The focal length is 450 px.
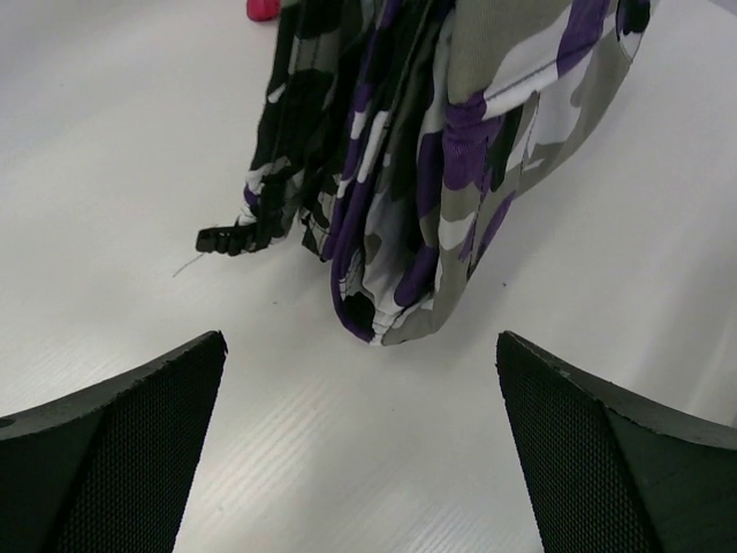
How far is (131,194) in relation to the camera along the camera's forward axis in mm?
334

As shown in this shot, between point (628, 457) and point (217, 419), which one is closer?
point (628, 457)

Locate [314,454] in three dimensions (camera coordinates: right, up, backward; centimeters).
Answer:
(-3.2, -10.3, -26.7)

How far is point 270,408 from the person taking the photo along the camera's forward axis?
277mm

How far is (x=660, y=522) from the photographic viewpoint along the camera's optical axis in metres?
0.069

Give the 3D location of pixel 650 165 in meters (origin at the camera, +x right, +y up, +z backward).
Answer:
(0.223, 0.091, -0.354)

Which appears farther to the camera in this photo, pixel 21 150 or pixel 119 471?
pixel 21 150

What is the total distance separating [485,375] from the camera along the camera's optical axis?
287 mm

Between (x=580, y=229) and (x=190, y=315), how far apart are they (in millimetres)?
282

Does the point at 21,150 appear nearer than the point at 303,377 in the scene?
No

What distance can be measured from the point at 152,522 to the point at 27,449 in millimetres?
48

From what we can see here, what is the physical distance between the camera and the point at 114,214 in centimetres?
32.7

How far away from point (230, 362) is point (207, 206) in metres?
0.119

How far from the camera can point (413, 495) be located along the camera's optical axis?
26.0 centimetres

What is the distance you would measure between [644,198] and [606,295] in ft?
0.301

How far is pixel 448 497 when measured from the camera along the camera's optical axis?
26.0 centimetres

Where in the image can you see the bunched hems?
(426, 173)

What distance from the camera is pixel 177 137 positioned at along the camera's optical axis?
0.354m
